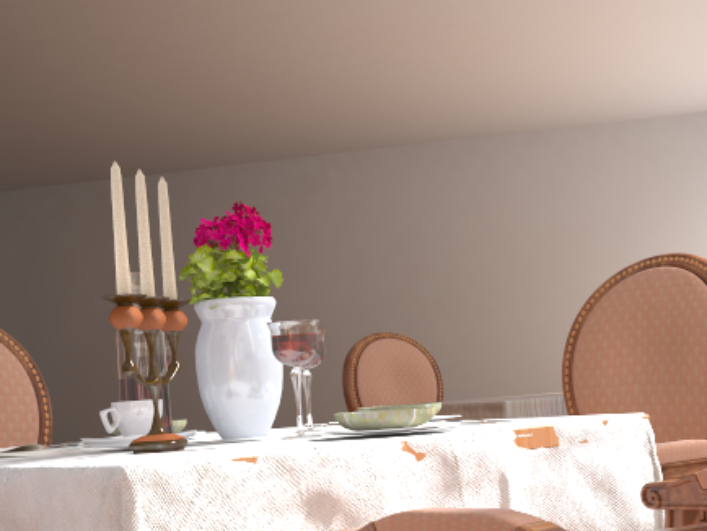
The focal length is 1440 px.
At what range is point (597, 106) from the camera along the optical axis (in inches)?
704

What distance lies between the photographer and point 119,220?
1584 mm

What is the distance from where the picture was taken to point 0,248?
21.4 m

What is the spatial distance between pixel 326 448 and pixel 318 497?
51 millimetres

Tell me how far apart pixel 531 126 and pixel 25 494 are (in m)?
17.8

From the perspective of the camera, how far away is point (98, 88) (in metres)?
15.1

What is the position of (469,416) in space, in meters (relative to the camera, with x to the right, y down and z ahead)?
(0.32, 0.41, 3.89)

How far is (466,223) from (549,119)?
187 cm

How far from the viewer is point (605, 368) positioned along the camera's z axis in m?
2.50

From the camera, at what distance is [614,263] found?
18896 millimetres

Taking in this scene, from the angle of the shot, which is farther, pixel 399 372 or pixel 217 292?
pixel 399 372

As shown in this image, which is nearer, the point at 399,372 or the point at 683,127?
the point at 399,372

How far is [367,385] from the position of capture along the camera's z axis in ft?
16.3

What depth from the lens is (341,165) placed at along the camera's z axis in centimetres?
2002

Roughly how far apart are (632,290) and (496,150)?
17.1 metres

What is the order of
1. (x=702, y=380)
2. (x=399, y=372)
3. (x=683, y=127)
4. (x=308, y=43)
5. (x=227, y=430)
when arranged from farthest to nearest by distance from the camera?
(x=683, y=127)
(x=308, y=43)
(x=399, y=372)
(x=702, y=380)
(x=227, y=430)

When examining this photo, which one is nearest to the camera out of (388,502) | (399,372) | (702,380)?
(388,502)

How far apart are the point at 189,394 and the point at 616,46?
8.58m

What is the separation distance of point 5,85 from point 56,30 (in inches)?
85.3

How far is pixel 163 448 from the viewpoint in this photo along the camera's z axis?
1.60 meters

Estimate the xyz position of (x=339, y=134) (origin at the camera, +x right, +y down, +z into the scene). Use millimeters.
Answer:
(-172, -1654, 18598)

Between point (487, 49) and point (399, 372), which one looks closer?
point (399, 372)

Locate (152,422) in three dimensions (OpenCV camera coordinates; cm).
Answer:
(-23, 18, 163)
